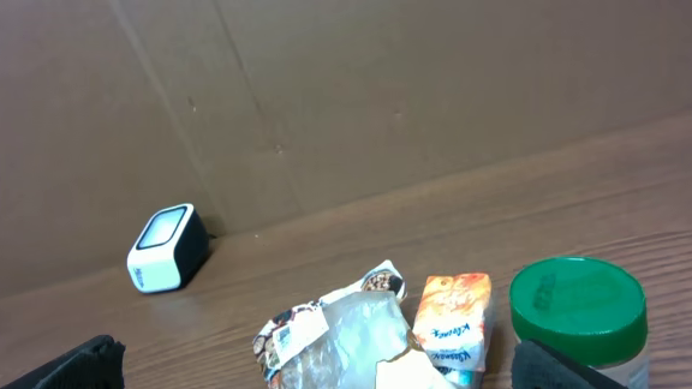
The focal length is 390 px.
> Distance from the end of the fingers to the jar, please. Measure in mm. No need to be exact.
174 millimeters
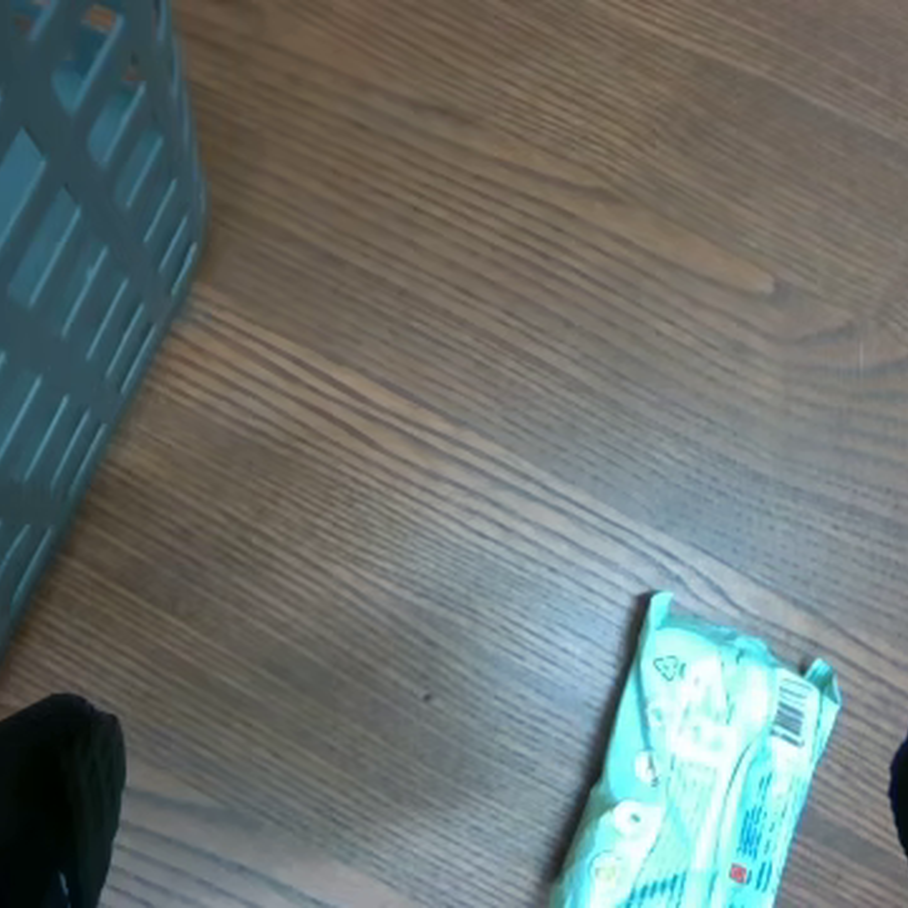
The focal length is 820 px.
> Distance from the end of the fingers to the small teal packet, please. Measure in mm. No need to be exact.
222 millimeters
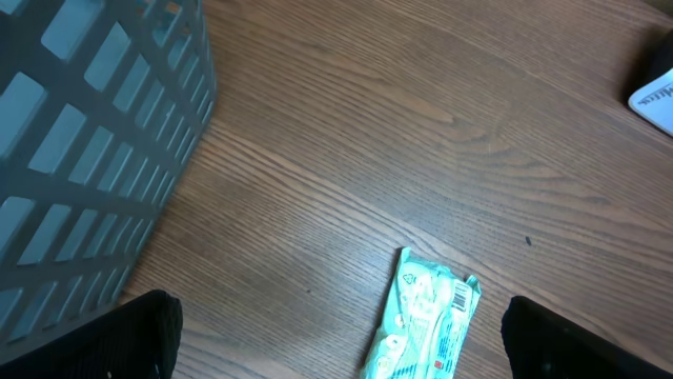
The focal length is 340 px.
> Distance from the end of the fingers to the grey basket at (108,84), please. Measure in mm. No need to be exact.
131 millimeters
